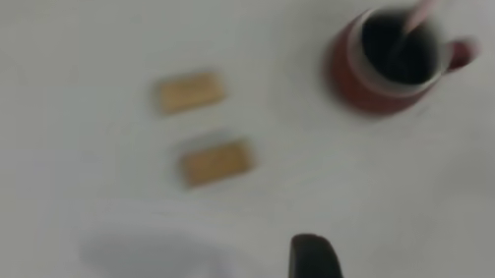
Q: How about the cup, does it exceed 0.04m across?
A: Yes
